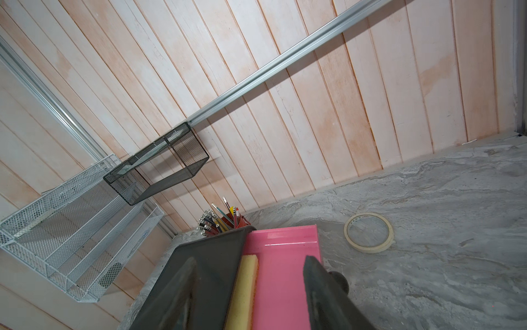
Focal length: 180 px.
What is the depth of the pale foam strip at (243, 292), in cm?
26.6
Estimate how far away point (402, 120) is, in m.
0.469
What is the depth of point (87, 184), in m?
0.643
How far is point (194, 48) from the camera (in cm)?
52.5
